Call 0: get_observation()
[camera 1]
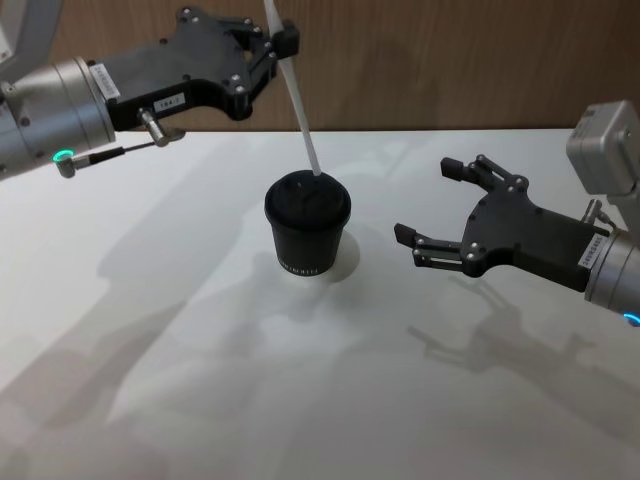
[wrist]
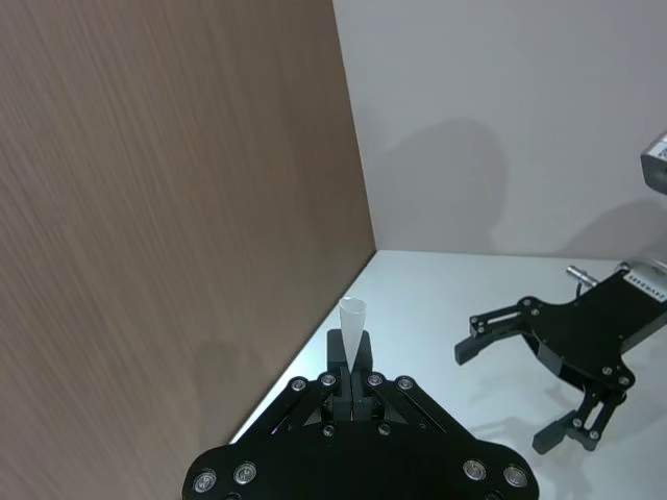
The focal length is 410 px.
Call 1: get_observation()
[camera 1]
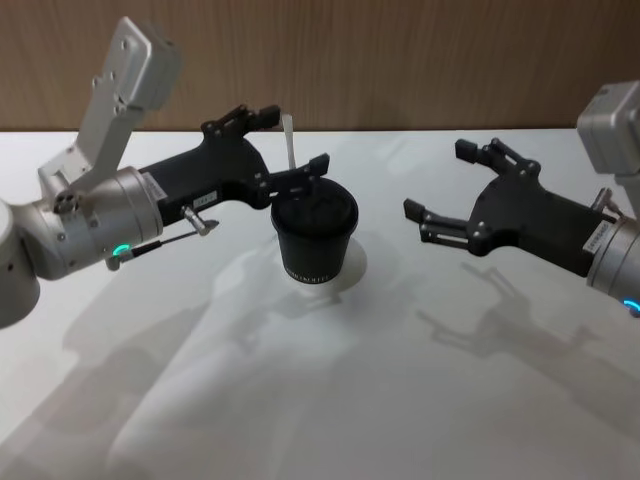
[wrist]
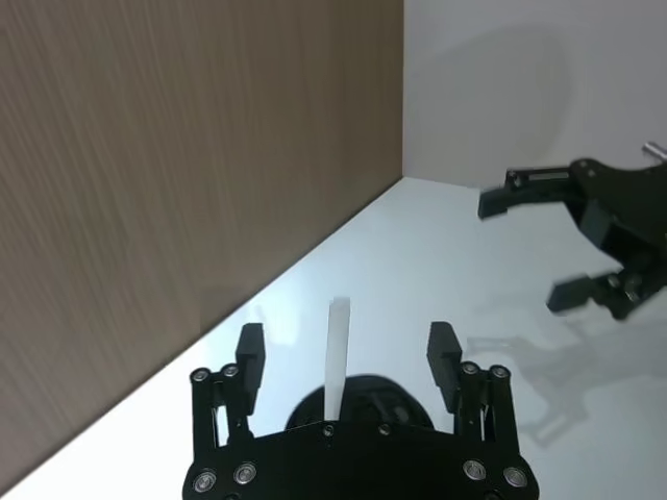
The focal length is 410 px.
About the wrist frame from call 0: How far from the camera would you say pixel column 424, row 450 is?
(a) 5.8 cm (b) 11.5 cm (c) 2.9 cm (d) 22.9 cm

b

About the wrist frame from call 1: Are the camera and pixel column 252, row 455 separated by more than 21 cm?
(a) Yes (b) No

b

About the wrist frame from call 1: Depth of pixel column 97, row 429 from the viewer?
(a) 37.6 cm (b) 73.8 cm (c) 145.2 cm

a

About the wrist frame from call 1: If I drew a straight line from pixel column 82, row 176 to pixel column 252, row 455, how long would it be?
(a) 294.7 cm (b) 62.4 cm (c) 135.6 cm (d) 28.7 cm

d

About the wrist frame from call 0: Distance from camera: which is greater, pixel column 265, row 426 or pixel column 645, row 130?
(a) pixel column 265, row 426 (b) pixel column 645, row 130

b

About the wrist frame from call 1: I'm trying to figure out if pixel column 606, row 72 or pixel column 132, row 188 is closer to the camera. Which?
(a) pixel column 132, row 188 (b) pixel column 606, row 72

a

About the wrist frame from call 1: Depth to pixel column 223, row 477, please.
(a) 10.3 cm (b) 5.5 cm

a

